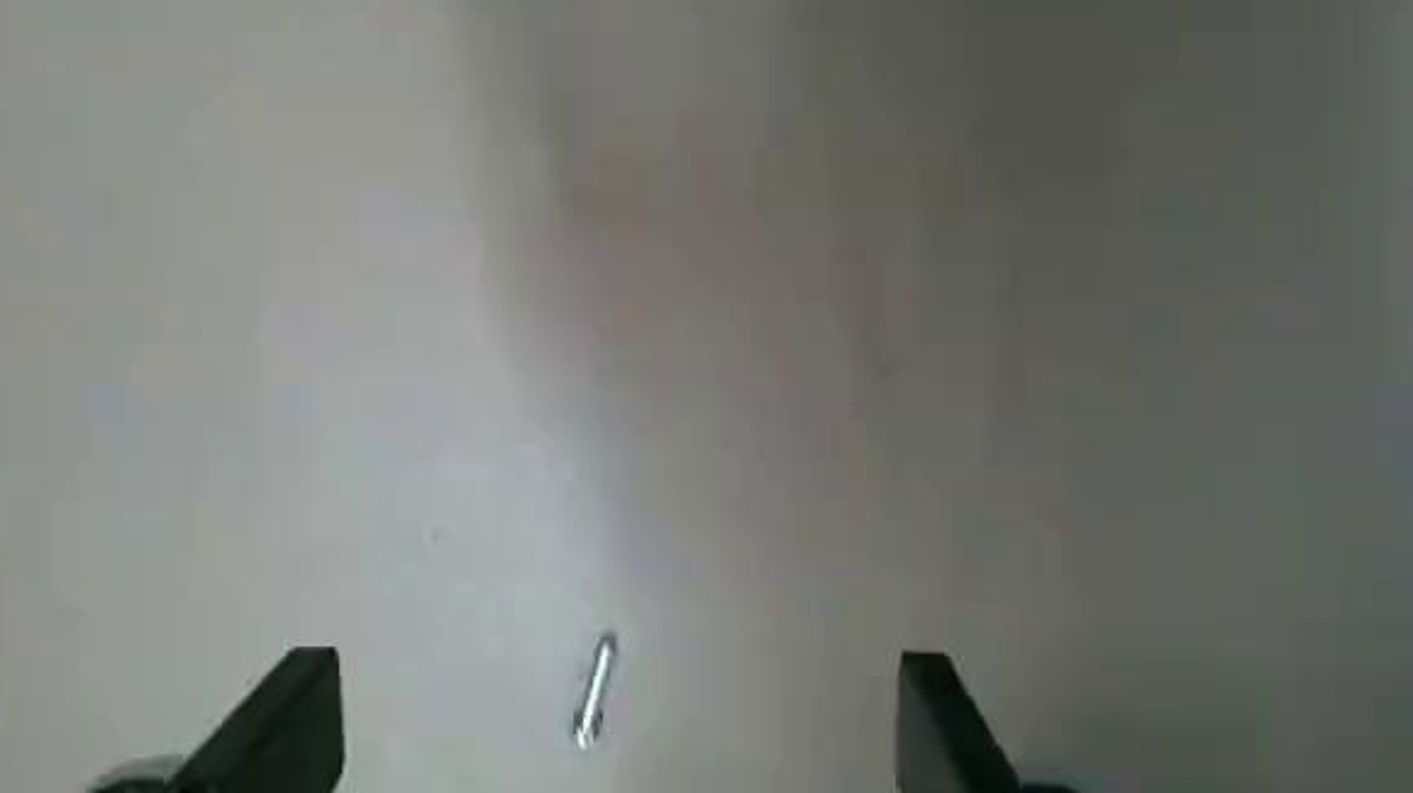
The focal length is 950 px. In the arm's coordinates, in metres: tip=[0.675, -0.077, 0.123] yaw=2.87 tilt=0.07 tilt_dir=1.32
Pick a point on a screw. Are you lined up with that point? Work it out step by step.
Screw: at (586, 721)
Where the gripper would land: (654, 444)
Gap right in the image ≈ -0.023 m
Gap up in the image ≈ -0.093 m
Image right, in the arm's axes = (cos(yaw), sin(yaw)) = (cos(2.87), sin(2.87)) = (-0.963, 0.268)
Image up, in the arm's axes = (-sin(yaw), cos(yaw)) = (-0.268, -0.963)
Move = gap right * image right + gap up * image up = -0.023 * (-0.963, 0.268) + (-0.093) * (-0.268, -0.963) = (0.047, 0.083) m
Target = tip + move = (0.675, -0.077) + (0.047, 0.083) = (0.722, 0.006) m
Distance to move = sqrt(0.047^2 + 0.083^2) = 0.095 m
Lined up (within 0.02 m)? 0.095 >= 0.02, so no
